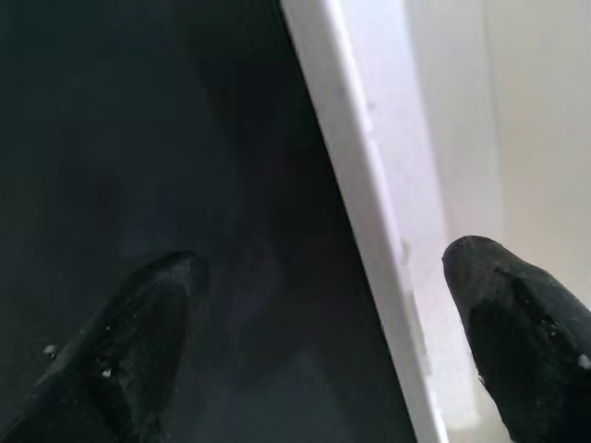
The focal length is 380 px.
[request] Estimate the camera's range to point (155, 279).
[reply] 80 mm
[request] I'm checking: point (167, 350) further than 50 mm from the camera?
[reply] yes
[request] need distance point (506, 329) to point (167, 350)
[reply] 66 mm
